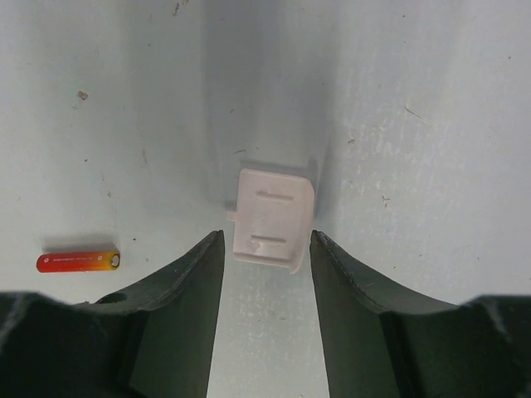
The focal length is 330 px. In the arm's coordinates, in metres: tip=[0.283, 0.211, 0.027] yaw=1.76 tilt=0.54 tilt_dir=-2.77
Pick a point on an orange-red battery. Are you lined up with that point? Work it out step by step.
Orange-red battery: pixel (77, 261)
Going straight down, the gripper lands at: (269, 226)
Gap right in the image ≈ -0.101 m
Gap up in the image ≈ -0.019 m
Image right, in the arm's axes = (cos(yaw), sin(yaw)) = (cos(1.76), sin(1.76)) = (-0.188, 0.982)
Image up, in the arm's axes = (-sin(yaw), cos(yaw)) = (-0.982, -0.188)
Move = gap right × image right + gap up × image up = -0.101 × (-0.188, 0.982) + (-0.019) × (-0.982, -0.188) = (0.038, -0.096) m
New position = tip + move = (0.283, 0.211) + (0.038, -0.096) = (0.321, 0.115) m
Length of the move = √(0.038² + (-0.096)²) = 0.103 m
Lined up (within 0.02 m)? 0.103 ≥ 0.02, so no
